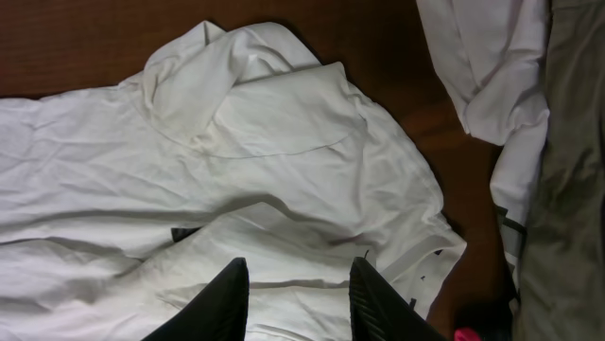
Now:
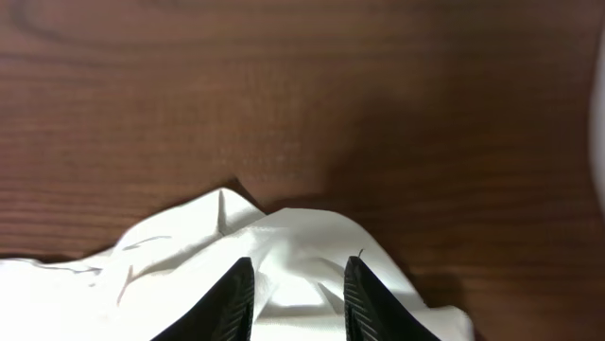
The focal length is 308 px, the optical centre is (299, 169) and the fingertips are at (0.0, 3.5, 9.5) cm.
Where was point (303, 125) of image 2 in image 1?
out of view
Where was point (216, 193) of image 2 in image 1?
[202, 24]
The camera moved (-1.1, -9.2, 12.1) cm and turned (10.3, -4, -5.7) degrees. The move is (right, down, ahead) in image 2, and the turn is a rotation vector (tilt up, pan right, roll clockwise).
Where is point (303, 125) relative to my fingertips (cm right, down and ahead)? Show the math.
In image 1: out of view, so can't triangulate
Estimated depth: about 16.1 cm
Right of the camera = (x - centre x) * depth / focal length = (303 - 299) * 16.1 / 308 = 0.2 cm
Down from the camera = (y - centre y) * depth / focal length = (125 - 169) * 16.1 / 308 = -2.3 cm
From the fingertips = (right, down, depth) - fingertips = (0.2, -2.3, 16.1) - (0.0, 3.5, 9.5) = (0.2, -5.8, 6.6) cm
Between the fingers? no
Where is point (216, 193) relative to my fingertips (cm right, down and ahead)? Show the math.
In image 1: (202, 24)
Lens distortion: small
Without the rotation = (202, 24) rotated by (-10.3, 4, 5.7) degrees = (242, 82)
Parallax in y = 82 - 193 = -111 px
Pixels from centre = 82 - 169 = -87 px
Depth = (focal length * move down - pixels from centre * move ahead) / parallax = (308 * (-9.2) - (-87) * 12.1) / (-111) = (-2833.6 - (-1052.7)) / (-111) = -1780.9 / (-111) = 16.0 cm
Right of the camera = (x - centre x) * depth / focal length = (216 - 299) * 16.0 / 308 = -4.3 cm
Down from the camera = (y - centre y) * depth / focal length = (193 - 169) * 16.0 / 308 = 1.2 cm
From the fingertips = (right, down, depth) - fingertips = (-4.3, 1.2, 16.0) - (0.0, 3.5, 9.5) = (-4.3, -2.3, 6.5) cm
Between the fingers? no
